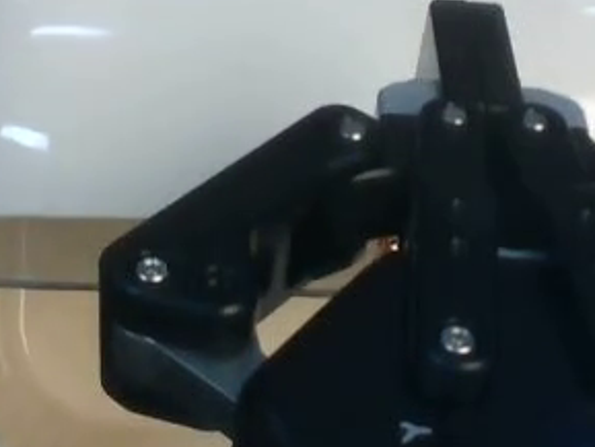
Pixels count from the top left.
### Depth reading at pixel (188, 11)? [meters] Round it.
0.34

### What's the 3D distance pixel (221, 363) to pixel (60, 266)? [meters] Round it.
0.17

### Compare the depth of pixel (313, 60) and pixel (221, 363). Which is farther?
pixel (313, 60)

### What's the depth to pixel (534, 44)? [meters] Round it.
0.34

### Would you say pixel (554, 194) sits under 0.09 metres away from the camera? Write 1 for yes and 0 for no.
0

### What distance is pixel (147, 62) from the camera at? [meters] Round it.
0.33

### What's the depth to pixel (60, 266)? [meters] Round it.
0.32

